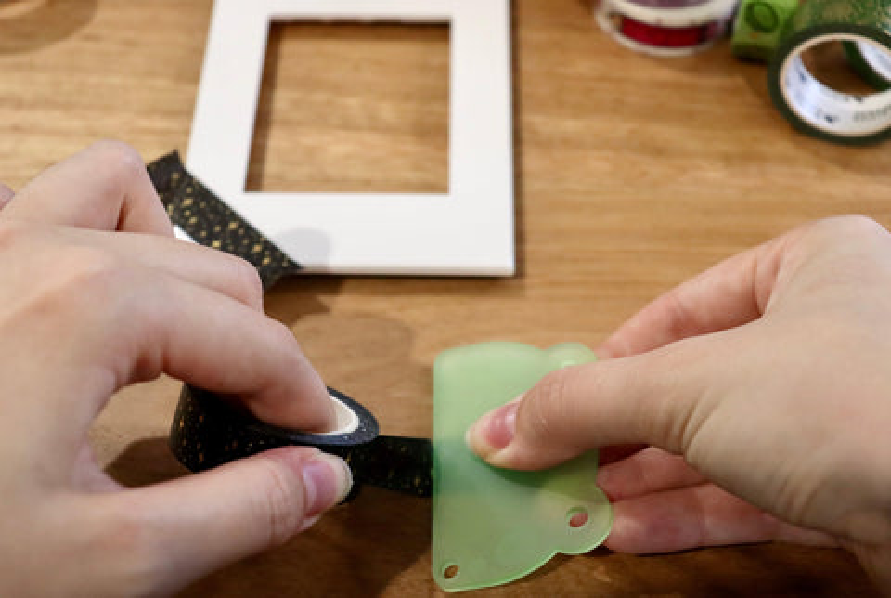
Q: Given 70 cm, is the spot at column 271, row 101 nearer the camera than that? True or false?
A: true
